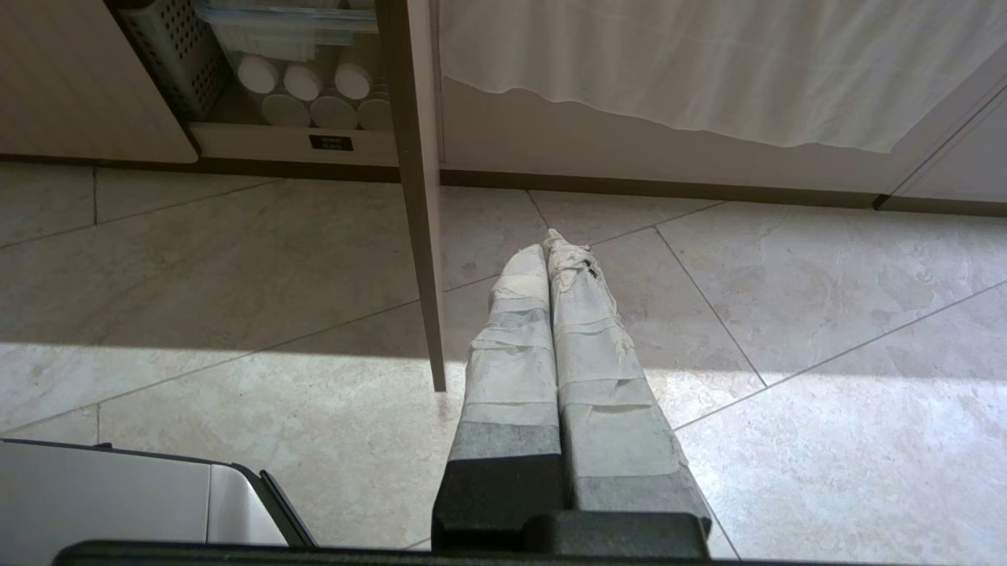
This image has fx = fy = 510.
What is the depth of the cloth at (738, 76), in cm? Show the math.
Physical size: about 76.8 cm
Edges: (445, 76), (967, 76)
Size in the image = 967 - 445 = 522 px
Distance = focal length * physical size / size in the image = 510 * 76.8 / 522 = 75.0 cm
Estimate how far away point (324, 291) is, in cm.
82.7
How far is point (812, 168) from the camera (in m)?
0.902
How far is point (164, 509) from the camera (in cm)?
41.5
